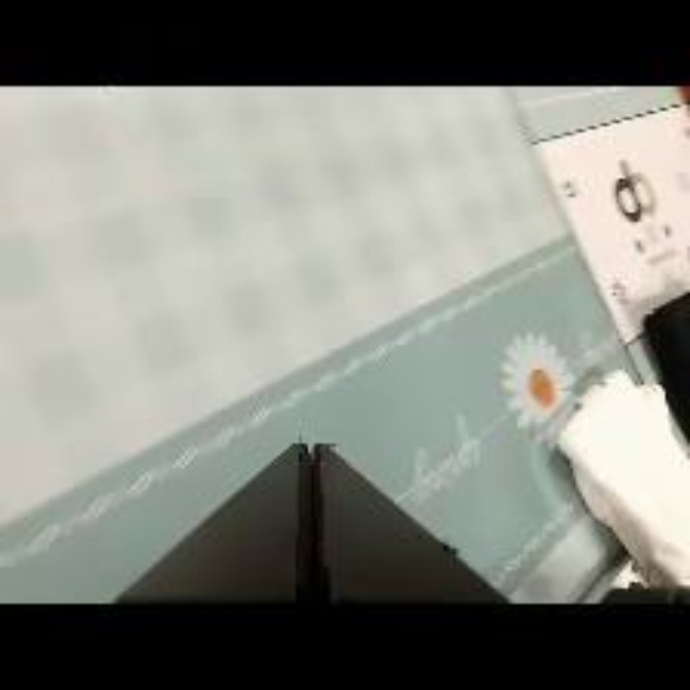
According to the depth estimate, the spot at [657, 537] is 73 cm from the camera.
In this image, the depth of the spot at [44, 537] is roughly 44 cm.
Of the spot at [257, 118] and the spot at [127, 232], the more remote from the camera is the spot at [257, 118].
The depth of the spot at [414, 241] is 70 cm.
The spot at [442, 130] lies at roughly 77 cm from the camera.
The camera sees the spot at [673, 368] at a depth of 89 cm.
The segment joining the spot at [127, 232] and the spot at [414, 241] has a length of 29 cm.
